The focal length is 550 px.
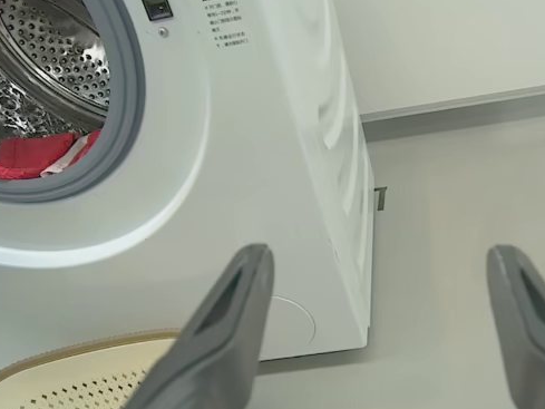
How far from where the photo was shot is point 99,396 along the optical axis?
2.092ft

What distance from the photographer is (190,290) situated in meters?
0.612

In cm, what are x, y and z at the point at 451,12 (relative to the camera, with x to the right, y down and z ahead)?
(31.2, -33.7, 93.5)

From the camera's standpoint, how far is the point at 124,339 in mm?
604

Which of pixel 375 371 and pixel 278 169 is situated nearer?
pixel 278 169

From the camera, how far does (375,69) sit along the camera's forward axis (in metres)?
1.020

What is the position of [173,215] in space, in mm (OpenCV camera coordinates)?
(-95, 11, 560)

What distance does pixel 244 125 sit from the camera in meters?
0.495

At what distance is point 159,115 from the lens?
0.520 metres

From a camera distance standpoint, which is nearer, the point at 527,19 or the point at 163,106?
the point at 163,106

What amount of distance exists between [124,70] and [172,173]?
10.3 centimetres

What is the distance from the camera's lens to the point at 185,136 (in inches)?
20.67

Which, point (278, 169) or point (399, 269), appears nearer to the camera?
point (278, 169)

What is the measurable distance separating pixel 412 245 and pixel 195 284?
13.80 inches

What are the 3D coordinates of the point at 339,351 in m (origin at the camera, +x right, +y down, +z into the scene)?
(0.081, 0.179, 0.670)

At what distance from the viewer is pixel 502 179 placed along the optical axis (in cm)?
88.2

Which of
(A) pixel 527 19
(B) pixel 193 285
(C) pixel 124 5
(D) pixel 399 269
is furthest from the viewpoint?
(A) pixel 527 19

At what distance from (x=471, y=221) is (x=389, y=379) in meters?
0.314

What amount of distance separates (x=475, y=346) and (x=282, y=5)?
42.3cm

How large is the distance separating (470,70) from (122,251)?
716mm

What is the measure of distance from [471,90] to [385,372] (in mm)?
617

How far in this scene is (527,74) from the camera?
0.971 metres

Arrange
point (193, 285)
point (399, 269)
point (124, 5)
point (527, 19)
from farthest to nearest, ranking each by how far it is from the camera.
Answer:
point (527, 19) > point (399, 269) > point (193, 285) > point (124, 5)
